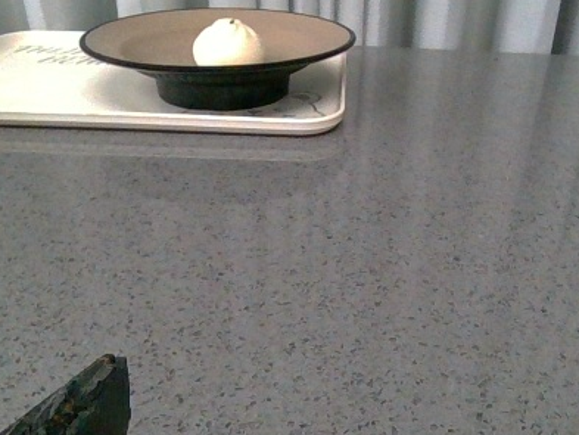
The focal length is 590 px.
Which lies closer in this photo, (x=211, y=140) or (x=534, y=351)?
(x=534, y=351)

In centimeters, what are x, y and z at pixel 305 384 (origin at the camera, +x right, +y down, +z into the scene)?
(0.6, 6.1, 21.2)

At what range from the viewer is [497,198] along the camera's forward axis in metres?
0.350

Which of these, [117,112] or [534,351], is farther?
[117,112]

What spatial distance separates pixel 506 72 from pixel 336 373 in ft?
1.637

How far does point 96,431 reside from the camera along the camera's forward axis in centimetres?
8.5

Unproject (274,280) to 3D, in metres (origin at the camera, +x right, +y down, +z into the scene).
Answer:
(-0.007, 0.029, 0.270)

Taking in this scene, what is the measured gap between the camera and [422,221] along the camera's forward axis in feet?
1.060

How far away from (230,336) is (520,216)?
0.190m

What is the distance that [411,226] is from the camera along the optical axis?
0.318 m

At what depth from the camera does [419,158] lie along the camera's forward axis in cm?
40.3

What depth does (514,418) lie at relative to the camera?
19.7 cm

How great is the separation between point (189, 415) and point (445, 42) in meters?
0.601

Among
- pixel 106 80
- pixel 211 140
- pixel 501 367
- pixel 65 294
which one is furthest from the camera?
pixel 106 80

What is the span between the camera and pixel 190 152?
40.7 centimetres

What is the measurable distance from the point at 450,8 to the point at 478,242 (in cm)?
45.2

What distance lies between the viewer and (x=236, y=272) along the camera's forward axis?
277 mm

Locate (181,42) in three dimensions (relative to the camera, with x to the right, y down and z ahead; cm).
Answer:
(-9.8, -15.9, 54.3)

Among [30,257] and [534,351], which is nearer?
[534,351]

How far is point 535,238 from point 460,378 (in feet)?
0.415

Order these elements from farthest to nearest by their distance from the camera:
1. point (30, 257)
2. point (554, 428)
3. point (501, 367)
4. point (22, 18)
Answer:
point (22, 18) → point (30, 257) → point (501, 367) → point (554, 428)

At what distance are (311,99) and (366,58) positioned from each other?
0.595 feet

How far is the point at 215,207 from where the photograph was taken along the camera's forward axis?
0.337m
